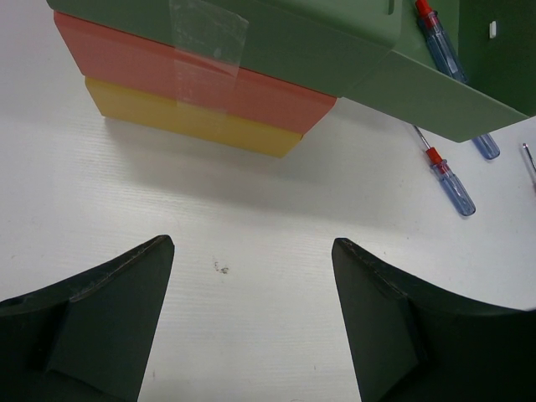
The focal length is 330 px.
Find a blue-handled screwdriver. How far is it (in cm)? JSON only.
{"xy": [449, 180], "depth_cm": 42.6}
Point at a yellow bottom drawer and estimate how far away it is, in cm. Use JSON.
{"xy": [118, 102], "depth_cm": 29.0}
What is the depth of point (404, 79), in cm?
20.9
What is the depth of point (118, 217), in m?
0.321
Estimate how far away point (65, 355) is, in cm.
7.1
